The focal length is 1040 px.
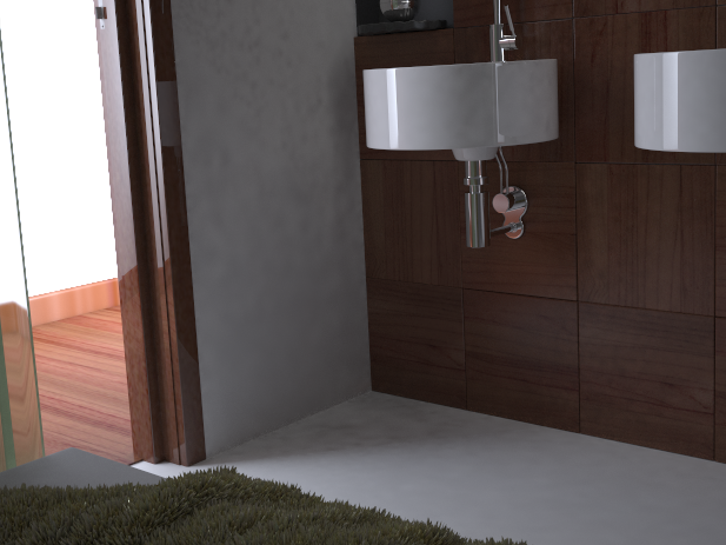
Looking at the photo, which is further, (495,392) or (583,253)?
(495,392)

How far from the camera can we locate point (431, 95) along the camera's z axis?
2.08m

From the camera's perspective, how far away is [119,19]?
2.21 metres

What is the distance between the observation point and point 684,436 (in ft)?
7.56

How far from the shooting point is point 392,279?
9.03 ft

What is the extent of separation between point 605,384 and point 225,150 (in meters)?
1.02

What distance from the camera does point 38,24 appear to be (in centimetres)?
374

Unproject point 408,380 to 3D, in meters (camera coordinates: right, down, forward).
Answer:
(0.12, 0.29, 2.78)

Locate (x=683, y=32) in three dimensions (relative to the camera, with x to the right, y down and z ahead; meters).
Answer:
(0.65, -0.49, 2.14)

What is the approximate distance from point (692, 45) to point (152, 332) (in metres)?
1.31

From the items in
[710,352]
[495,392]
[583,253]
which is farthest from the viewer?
[495,392]

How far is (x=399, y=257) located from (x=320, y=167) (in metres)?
0.32

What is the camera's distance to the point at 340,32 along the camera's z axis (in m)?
2.65

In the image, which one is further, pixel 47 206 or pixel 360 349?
pixel 47 206

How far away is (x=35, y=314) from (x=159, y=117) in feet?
6.02

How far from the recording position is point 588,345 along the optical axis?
2.41 metres

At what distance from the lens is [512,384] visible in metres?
2.57

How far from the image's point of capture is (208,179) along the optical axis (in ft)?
7.71

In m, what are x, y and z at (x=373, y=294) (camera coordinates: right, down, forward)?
(0.03, 0.06, 2.80)

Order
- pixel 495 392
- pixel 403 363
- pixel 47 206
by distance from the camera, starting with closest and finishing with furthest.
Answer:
pixel 495 392
pixel 403 363
pixel 47 206

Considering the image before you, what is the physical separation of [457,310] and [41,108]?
6.41ft

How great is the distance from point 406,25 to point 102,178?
192cm

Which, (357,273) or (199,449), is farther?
(357,273)
